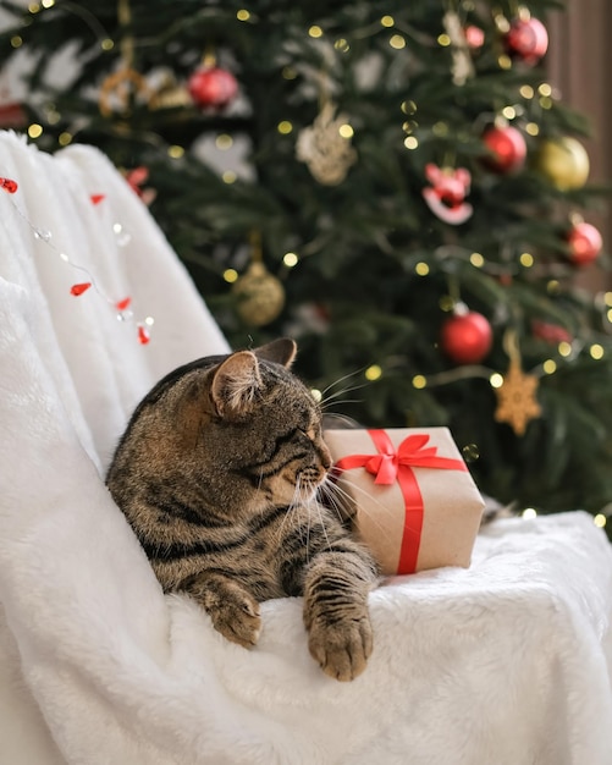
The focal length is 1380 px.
Test: the gold bauble at (258,295) width greater than 0.15 m? Answer: No
Width of the gift box please. Measure in meters. Leave out the unit. Answer: 0.12
Is the white ornament at (326,147)'s width under 0.039 m? Answer: No
